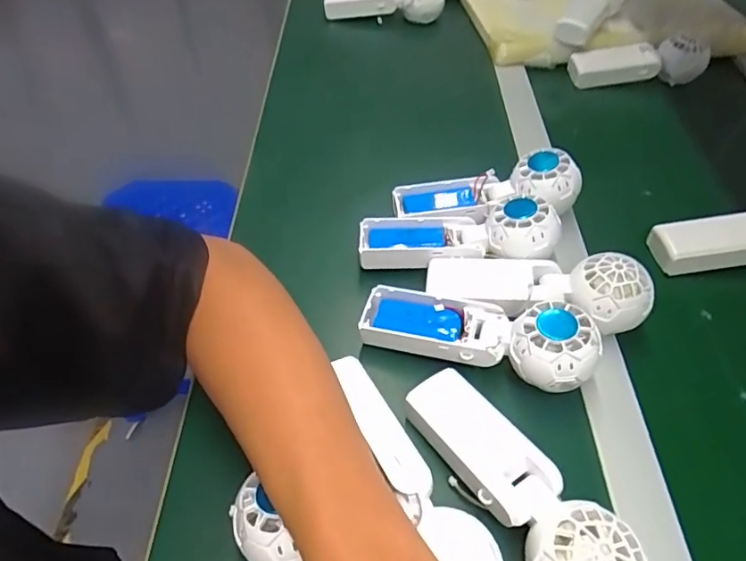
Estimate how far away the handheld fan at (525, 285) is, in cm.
43.8
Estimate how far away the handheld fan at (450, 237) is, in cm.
47.2
